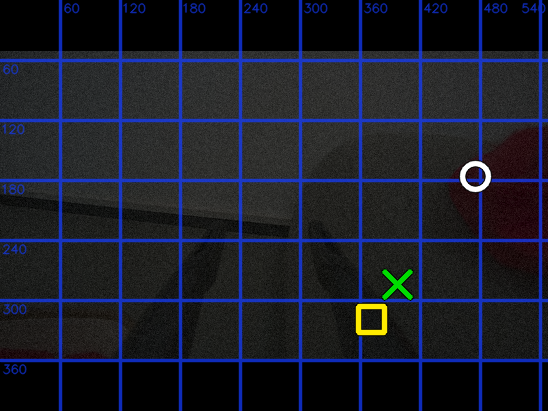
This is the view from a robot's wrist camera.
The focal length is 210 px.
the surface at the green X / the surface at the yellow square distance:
0.058 m.
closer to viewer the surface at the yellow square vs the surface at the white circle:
The surface at the yellow square.
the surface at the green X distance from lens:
0.106 m.
